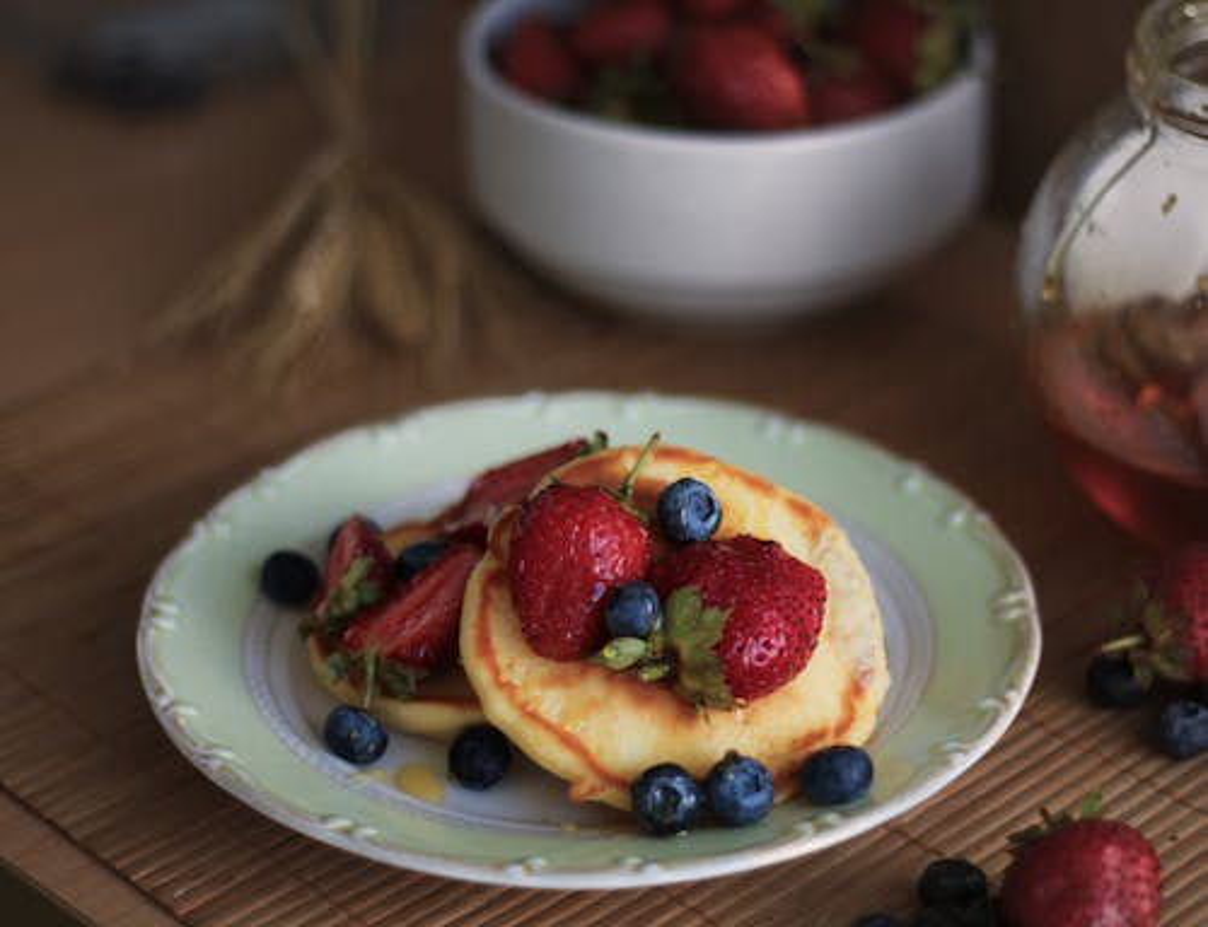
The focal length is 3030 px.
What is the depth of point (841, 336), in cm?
90.9
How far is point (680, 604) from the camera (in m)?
0.641
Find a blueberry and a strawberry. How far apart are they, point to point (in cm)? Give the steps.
Blueberry: pixel (837, 776), depth ≈ 64.4 cm
Strawberry: pixel (738, 616), depth ≈ 64.1 cm
Difference in the image plane ≈ 4.0 cm
Depth difference = 64.4 − 64.1 = 0.3 cm
Distance = √(difference in the image plane² + depth difference²) = √(4.0² + 0.3²) = 4.0 cm
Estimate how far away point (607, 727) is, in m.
0.649
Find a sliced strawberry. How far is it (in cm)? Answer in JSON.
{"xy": [510, 481], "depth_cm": 72.0}
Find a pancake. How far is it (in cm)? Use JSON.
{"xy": [655, 718], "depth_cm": 65.0}
